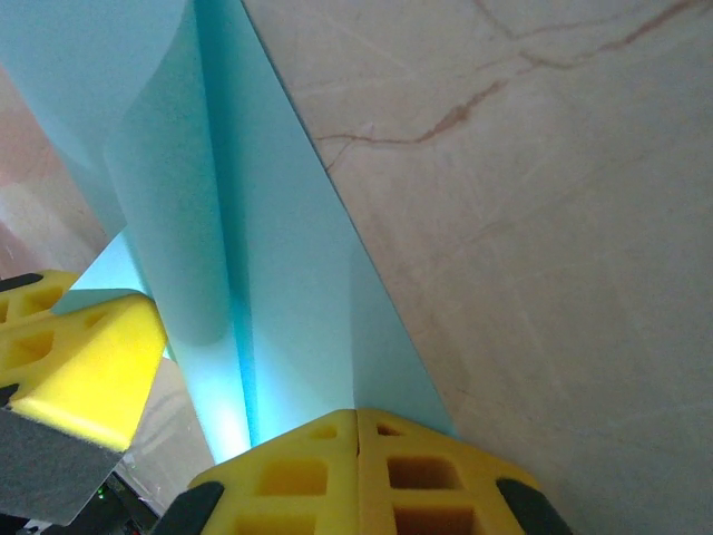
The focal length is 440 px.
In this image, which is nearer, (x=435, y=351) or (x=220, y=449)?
(x=435, y=351)

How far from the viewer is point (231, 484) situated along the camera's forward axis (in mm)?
63

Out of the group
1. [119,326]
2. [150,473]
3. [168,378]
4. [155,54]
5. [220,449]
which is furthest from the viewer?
[150,473]

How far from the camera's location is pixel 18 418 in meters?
0.098

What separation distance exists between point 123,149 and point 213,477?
0.197 ft

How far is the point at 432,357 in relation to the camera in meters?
0.072

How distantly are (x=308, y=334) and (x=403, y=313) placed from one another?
1.09 inches

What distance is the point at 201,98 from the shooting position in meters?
0.077

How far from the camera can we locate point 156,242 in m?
0.093

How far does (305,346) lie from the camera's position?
94 millimetres

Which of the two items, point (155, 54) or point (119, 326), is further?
point (119, 326)

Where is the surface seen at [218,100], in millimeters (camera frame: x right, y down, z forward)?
(-23, -29, 76)

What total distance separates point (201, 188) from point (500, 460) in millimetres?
72

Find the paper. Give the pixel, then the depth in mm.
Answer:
[280,313], 95 mm

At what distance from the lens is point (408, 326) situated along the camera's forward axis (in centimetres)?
7.2

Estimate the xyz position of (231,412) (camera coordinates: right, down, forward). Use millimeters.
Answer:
(-35, 42, 126)

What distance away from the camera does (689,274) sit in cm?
4.3

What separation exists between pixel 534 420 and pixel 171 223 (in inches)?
2.95
